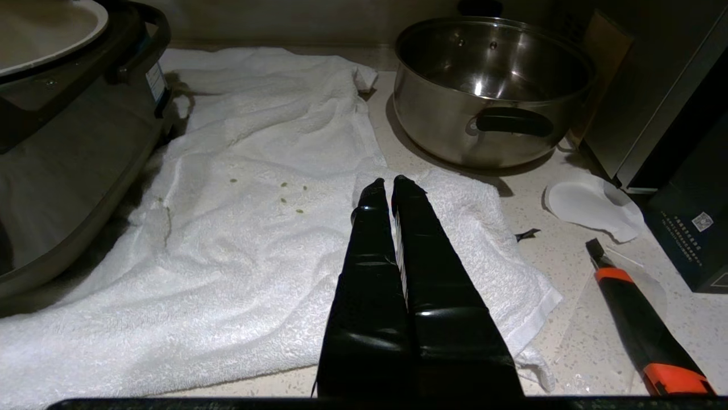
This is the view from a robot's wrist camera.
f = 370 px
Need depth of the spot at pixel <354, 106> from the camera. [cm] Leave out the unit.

55.2

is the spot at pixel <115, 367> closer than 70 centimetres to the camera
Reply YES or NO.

YES

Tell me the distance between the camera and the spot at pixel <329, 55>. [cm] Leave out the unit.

61.9

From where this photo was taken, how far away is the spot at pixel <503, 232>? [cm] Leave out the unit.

32.9

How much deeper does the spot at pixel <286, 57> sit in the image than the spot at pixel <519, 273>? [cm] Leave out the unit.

30.6

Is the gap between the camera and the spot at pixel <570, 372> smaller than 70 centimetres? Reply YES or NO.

YES

